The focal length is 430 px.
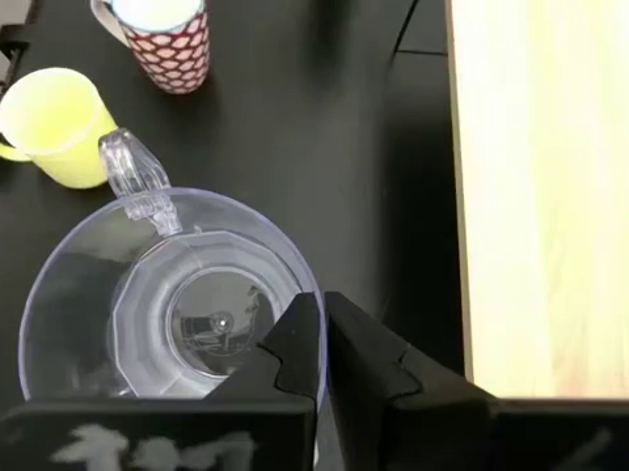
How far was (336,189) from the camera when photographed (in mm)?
453

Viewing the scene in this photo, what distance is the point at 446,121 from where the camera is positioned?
491 millimetres

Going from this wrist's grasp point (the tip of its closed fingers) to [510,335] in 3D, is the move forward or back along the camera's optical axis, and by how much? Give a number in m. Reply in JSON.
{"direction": "forward", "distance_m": 0.167}

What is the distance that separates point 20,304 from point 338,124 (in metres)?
0.378

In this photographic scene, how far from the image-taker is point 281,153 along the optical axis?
1.508ft

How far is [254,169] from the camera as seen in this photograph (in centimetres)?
45.1

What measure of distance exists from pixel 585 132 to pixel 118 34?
1.447ft

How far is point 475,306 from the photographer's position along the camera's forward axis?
28.0cm

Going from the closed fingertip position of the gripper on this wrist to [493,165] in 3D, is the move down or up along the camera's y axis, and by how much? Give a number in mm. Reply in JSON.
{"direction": "up", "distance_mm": 69}

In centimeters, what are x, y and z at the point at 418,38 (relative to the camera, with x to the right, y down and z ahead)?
(12.4, -23.8, 52.1)

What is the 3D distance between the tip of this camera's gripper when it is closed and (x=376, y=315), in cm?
31.8

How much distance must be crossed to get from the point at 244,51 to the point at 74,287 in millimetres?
443

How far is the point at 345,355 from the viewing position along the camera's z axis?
0.076 metres

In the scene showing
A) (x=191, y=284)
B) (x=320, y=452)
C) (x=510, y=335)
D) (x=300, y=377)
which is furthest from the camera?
(x=320, y=452)

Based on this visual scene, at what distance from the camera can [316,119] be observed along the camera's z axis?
0.476 meters

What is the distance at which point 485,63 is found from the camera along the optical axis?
0.340 metres

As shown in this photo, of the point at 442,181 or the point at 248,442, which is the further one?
the point at 442,181

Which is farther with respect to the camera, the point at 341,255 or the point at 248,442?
the point at 341,255

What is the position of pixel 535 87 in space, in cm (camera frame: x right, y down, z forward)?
(16.8, -11.4, 33.7)

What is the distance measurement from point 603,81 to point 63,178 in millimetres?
473

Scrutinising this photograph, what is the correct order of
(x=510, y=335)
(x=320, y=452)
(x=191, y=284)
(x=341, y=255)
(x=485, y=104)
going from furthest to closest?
1. (x=341, y=255)
2. (x=320, y=452)
3. (x=485, y=104)
4. (x=510, y=335)
5. (x=191, y=284)

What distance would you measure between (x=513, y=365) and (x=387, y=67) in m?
0.366

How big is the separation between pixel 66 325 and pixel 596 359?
29.8 cm

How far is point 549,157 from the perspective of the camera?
31.9 cm

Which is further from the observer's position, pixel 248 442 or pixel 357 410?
pixel 357 410

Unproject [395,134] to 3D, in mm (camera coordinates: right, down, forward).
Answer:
(88, -113, 480)

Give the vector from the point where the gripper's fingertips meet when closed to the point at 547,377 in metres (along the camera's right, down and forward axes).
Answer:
(0.141, 0.068, 0.161)
